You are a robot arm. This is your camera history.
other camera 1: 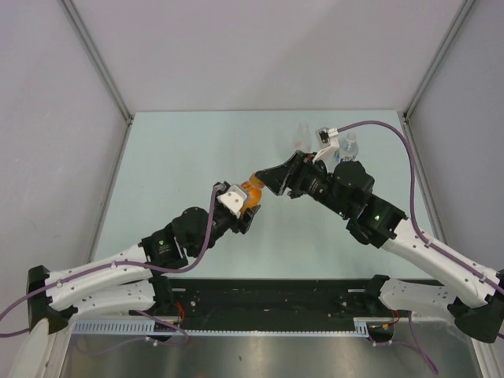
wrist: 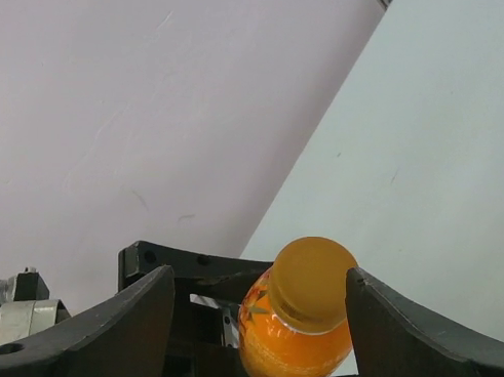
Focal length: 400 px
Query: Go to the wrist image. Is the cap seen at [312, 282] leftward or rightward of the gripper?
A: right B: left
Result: A
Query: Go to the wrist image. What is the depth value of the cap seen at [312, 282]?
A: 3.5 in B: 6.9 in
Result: B
